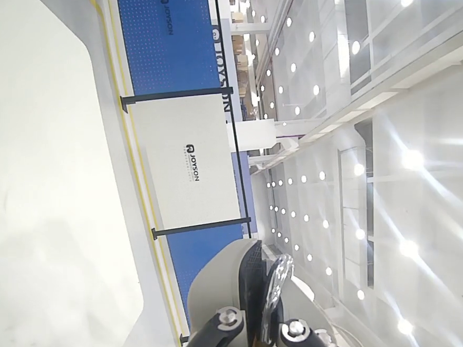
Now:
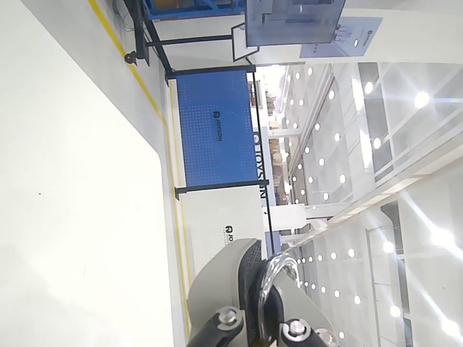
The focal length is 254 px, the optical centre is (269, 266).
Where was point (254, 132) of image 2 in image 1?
[214, 26]
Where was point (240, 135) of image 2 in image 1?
[196, 29]
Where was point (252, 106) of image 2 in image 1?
out of view
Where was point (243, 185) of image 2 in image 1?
[203, 93]
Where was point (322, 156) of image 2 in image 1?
[295, 60]
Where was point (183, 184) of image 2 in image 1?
[130, 91]
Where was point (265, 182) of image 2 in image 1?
[229, 90]
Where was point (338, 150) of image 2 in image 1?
[312, 53]
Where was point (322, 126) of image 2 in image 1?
[294, 22]
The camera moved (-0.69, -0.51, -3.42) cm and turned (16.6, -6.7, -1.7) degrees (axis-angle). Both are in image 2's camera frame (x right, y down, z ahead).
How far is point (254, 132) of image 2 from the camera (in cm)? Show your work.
Same point in image 1: (214, 26)
Lens distortion: too large to triangulate
Depth ≈ 309.2 cm
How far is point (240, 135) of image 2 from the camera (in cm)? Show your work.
Same point in image 1: (196, 29)
Lens distortion: too large to triangulate
Depth ≈ 308.2 cm
